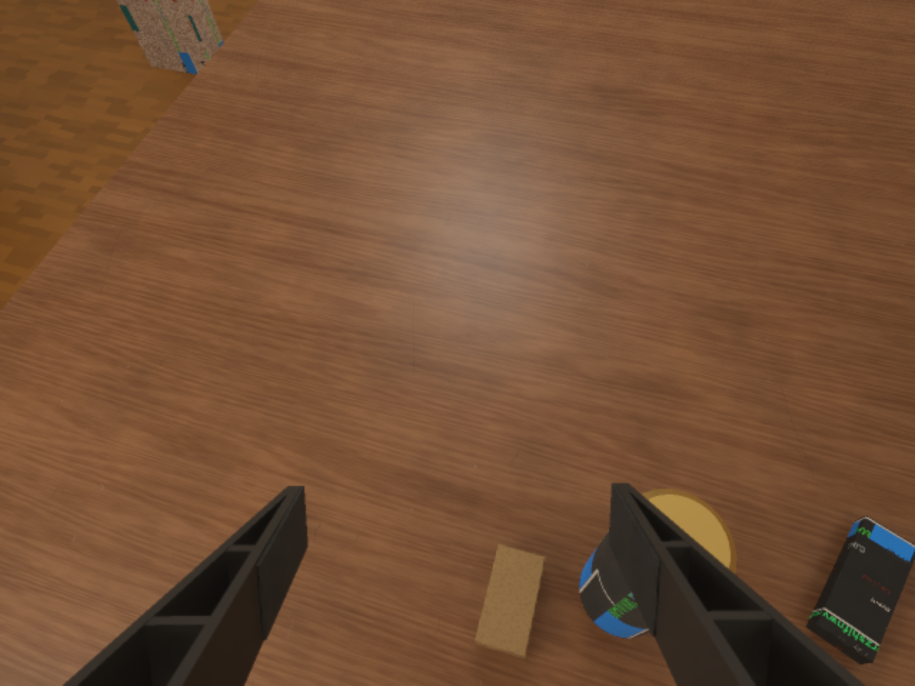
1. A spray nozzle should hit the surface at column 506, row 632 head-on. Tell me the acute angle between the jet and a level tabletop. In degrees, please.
90°
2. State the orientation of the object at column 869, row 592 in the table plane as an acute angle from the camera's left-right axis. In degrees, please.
52°
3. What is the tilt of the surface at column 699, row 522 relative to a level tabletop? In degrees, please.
0°
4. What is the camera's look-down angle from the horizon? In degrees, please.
59°
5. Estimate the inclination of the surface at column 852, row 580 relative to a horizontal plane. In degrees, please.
0°
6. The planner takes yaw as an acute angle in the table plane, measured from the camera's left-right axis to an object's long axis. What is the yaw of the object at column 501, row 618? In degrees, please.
74°
